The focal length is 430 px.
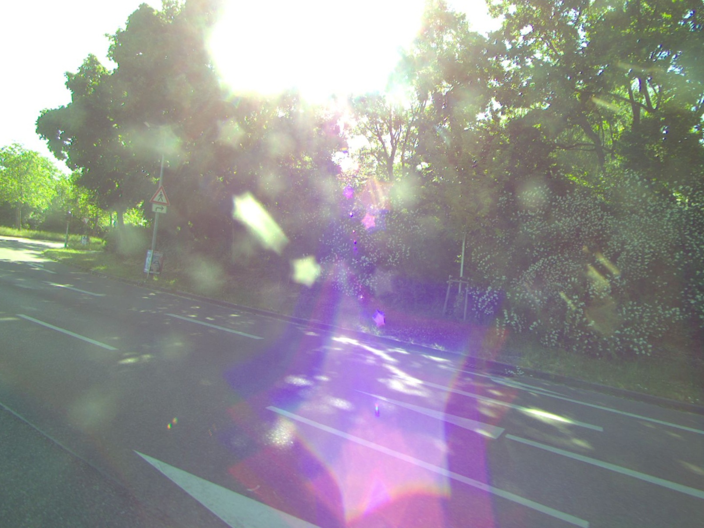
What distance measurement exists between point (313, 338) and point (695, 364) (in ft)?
29.8

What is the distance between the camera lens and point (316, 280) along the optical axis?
17.6 m

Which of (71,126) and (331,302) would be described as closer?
(331,302)

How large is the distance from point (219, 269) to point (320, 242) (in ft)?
15.1

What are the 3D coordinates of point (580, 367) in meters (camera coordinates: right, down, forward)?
(4.95, 2.15, 9.29)

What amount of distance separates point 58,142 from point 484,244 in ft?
70.2

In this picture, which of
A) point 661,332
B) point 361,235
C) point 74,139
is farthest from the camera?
point 74,139

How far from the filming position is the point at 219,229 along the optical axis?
2664 centimetres

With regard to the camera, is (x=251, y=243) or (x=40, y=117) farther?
(x=40, y=117)

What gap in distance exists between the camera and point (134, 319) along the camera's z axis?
29.2ft

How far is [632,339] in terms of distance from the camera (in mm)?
10287

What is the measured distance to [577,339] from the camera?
34.6 ft

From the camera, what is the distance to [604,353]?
10.1 meters

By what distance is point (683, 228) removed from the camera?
1161 centimetres

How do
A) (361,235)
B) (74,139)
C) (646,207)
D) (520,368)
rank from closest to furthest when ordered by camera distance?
(520,368)
(646,207)
(361,235)
(74,139)

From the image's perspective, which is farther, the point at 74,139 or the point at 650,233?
the point at 74,139

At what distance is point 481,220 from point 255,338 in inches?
320

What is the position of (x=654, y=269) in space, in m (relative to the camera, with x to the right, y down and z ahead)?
(8.35, 0.14, 11.92)

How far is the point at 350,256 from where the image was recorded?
16.4 meters

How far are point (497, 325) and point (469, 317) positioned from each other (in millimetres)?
1121

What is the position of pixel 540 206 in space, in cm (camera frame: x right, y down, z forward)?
(644, -188, 1481)

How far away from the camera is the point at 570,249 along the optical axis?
13635 mm

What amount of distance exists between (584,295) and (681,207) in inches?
135
